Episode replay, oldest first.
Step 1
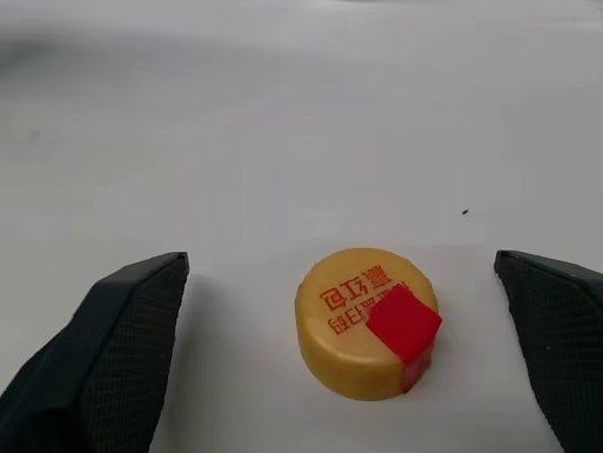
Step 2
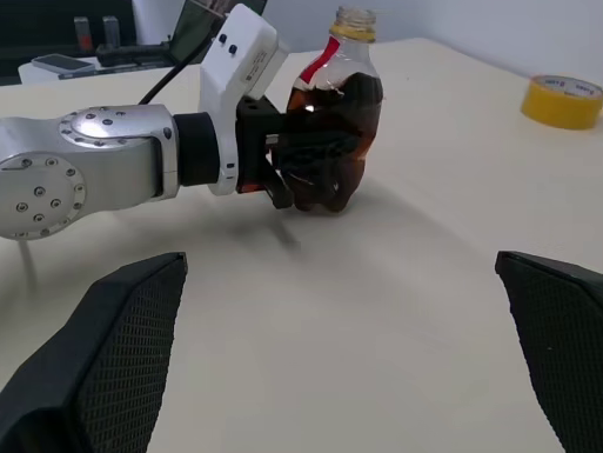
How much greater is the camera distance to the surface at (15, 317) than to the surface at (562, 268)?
~7.4 inches.
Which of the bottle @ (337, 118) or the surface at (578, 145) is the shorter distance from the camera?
The bottle @ (337, 118).
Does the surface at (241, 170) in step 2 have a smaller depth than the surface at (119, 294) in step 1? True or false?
False.
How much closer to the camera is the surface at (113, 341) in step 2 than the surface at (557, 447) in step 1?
0.9 inches.
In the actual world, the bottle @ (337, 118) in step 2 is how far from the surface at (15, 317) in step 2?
~9.5 inches.
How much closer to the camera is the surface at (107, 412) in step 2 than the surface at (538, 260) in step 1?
1.0 inches.
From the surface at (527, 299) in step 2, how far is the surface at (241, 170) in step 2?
~9.6 inches.
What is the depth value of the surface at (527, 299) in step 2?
~3.6 inches.
